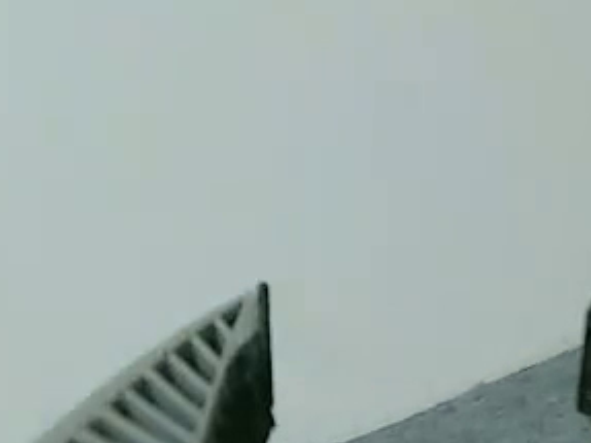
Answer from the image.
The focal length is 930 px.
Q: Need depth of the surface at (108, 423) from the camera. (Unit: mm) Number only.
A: 101
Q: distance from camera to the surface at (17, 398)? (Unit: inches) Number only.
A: 19.4
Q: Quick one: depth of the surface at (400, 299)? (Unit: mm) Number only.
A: 472
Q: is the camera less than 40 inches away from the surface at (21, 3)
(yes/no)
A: yes
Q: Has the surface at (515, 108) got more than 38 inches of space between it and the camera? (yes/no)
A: no
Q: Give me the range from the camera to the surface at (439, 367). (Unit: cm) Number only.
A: 48.0
